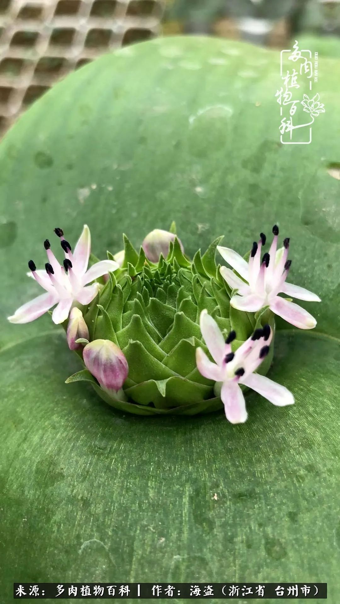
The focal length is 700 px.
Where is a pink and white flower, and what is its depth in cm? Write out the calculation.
Position in the image: (238, 367)
Opposite edges: (201, 313), (278, 406)
Apparent size = √((278 − 201)² + (406 − 313)²) = 121 px
True size ≈ 2.1 cm
Distance = focal length × true size / apparent size = 700 × 2.1 / 121 = 12.1 cm
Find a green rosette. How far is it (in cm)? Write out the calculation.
Position in the image: (165, 328)
Opposite edges: (152, 413), (178, 239)
Apparent size = √((178 − 152)² + (413 − 239)²) = 176 px
True size ≈ 3.4 cm
Distance = focal length × true size / apparent size = 700 × 3.4 / 176 = 13.5 cm
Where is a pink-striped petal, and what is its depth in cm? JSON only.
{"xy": [269, 389], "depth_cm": 12.3}
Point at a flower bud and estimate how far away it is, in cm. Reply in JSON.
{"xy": [106, 363], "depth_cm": 12.7}
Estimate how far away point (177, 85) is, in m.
0.178
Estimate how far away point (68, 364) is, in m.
0.159
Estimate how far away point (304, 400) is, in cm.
13.6
